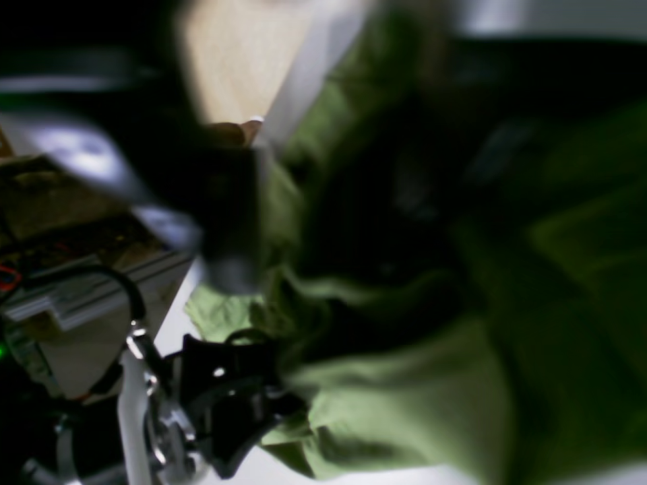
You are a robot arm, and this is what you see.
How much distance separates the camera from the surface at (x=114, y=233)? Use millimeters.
866 mm
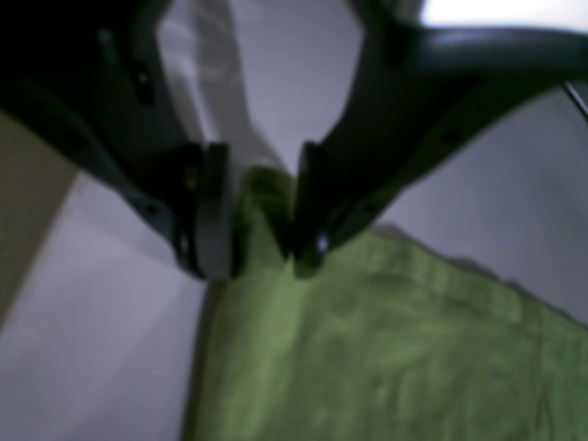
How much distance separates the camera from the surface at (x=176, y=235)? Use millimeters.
80 mm
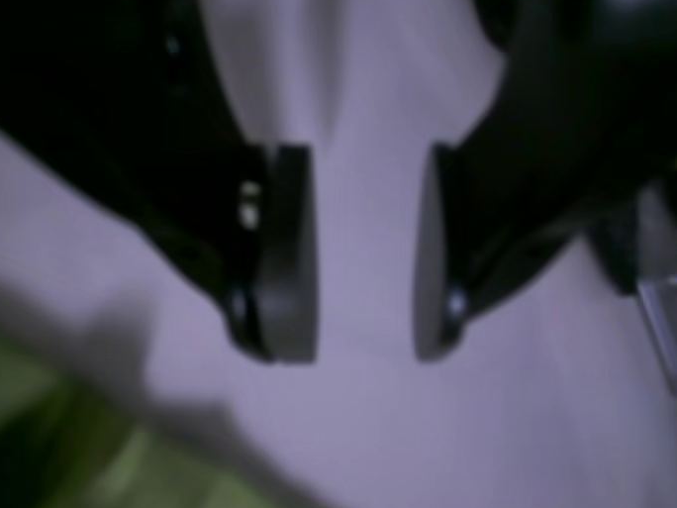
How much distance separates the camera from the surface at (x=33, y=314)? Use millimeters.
114 mm
